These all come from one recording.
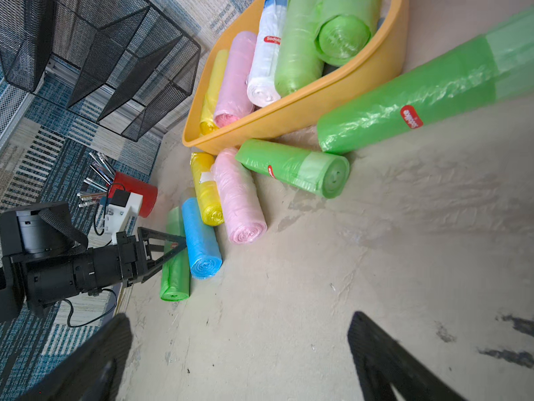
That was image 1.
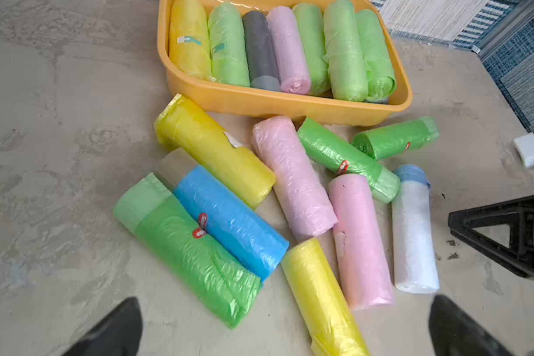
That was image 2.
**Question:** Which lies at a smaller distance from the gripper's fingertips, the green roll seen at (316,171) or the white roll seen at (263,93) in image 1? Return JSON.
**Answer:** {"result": "green roll"}

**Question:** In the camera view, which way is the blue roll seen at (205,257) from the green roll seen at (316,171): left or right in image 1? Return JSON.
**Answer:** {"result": "left"}

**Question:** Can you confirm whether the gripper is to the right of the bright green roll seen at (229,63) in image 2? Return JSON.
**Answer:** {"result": true}

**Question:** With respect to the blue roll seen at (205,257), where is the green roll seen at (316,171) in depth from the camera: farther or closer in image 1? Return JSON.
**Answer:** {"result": "closer"}

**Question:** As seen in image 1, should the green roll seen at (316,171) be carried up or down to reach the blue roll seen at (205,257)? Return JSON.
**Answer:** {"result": "down"}

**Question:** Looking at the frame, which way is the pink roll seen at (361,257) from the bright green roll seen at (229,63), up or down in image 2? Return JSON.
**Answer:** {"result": "down"}

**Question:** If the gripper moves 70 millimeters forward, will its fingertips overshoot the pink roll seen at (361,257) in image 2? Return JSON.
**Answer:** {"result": false}

